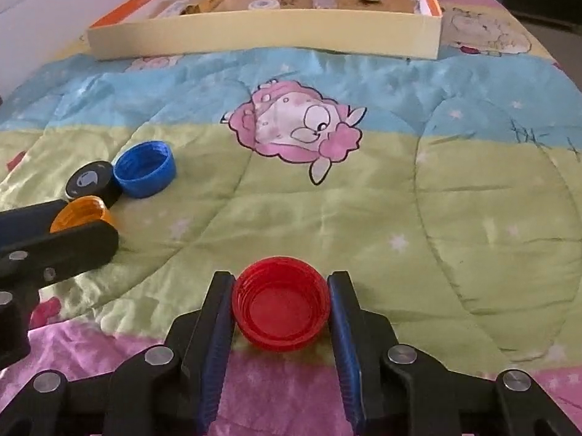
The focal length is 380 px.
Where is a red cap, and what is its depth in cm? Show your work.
Pixel: (280, 311)
Edges: (281, 256), (281, 352)
Size in pixels = 352 − 256 = 96 px
True size ≈ 3.0 cm
Depth = focal length × true size ÷ size in pixels = 380 × 3.0 ÷ 96 = 11.9 cm
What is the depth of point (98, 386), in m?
0.07
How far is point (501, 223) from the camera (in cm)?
14.3
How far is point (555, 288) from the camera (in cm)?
11.6
